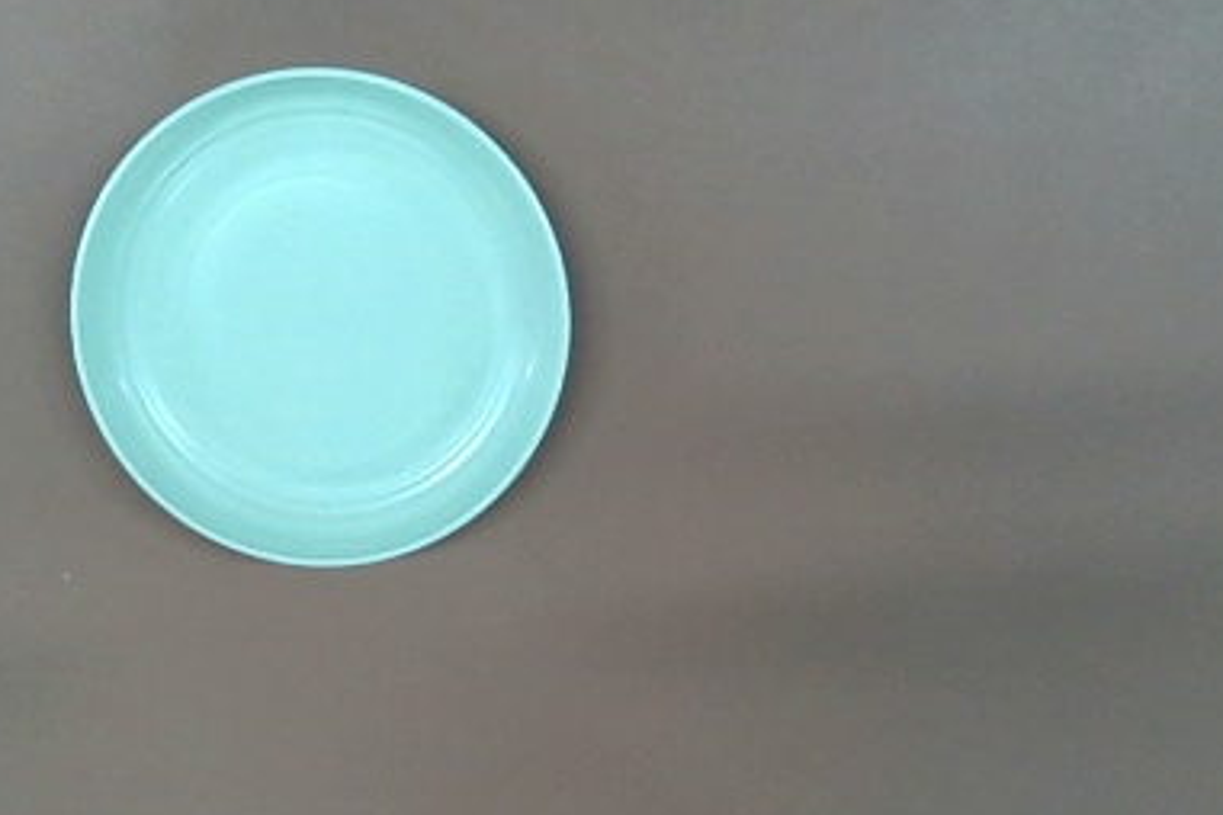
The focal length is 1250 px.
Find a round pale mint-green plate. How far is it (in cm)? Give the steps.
Location: (322, 306)
Edges: (72, 316), (569, 316)
Apparent size = 569 - 72 = 497 px
Real size ≈ 19.7 cm
Distance from the camera = focal length * real size / apparent size = 1250 * 19.7 / 497 = 49.5 cm
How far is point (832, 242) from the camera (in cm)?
51.2
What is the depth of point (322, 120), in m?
0.486
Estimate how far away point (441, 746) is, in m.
0.575
